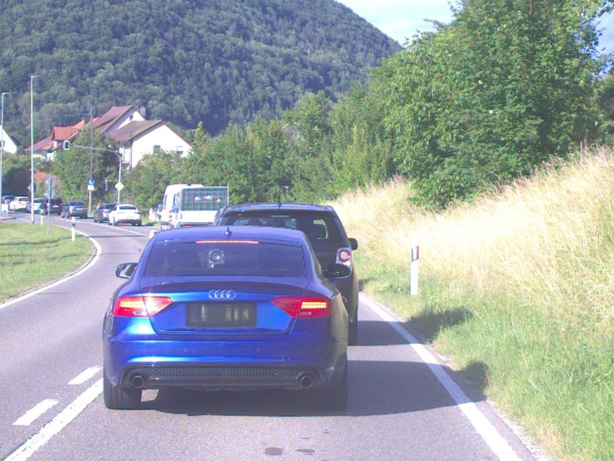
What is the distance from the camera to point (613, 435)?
1064 centimetres

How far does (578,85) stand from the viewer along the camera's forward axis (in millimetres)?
52238

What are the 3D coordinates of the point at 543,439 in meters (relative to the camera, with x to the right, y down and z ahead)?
(1.60, 1.40, 12.29)

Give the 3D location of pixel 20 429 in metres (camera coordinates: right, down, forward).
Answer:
(-1.95, 1.35, 12.40)

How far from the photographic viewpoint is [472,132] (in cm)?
5785

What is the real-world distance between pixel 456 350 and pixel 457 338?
0.79 meters

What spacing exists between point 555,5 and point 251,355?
4141 centimetres

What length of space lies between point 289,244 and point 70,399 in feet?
7.37

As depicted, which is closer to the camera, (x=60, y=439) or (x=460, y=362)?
(x=60, y=439)

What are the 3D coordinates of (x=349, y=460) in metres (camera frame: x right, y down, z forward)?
(0.26, 1.39, 11.08)

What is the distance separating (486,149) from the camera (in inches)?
2051

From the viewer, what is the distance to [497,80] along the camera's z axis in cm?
5127

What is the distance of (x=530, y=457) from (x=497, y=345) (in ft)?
24.0

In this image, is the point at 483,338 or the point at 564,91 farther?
the point at 564,91

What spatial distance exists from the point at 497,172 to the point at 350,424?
1541 inches

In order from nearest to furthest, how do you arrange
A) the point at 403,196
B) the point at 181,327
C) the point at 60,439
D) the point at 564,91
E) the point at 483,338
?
the point at 60,439 < the point at 181,327 < the point at 483,338 < the point at 564,91 < the point at 403,196

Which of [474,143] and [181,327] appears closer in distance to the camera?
[181,327]

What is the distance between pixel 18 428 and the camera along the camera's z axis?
12571 millimetres

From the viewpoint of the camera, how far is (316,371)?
12781 mm

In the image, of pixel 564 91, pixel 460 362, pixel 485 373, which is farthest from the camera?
pixel 564 91

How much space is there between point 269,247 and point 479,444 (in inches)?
100.0

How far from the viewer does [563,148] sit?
52.2 meters

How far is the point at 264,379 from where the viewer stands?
12616mm
